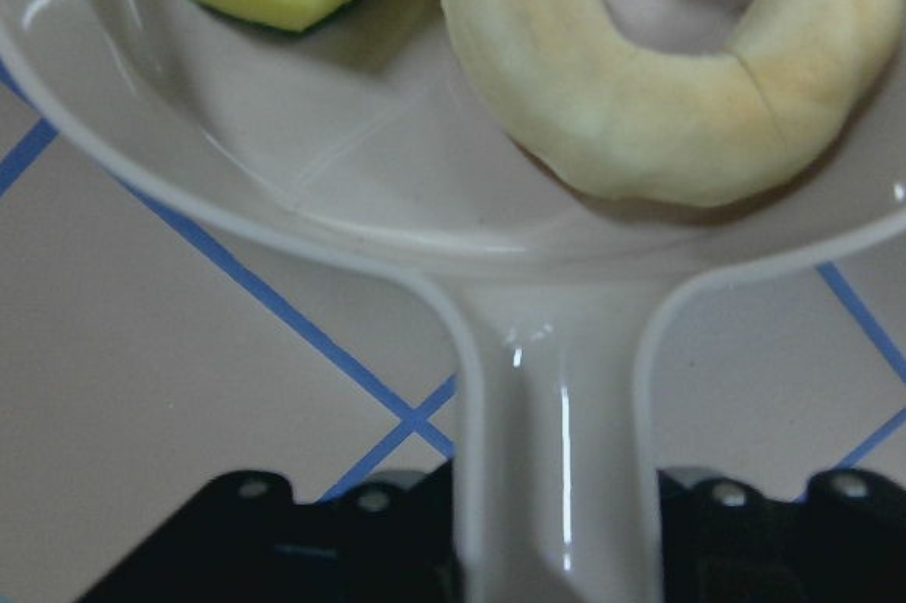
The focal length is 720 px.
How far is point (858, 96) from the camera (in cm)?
15.7
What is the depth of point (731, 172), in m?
0.150
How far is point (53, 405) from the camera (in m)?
0.368
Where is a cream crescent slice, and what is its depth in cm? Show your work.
Pixel: (628, 119)
Edges: (449, 29), (853, 105)
Apparent size = √((853 - 449)² + (105 - 29)²) = 411 px
Actual size ≈ 8.8 cm
Distance = focal length · actual size / apparent size = 720 · 8.8 / 411 = 15.4 cm
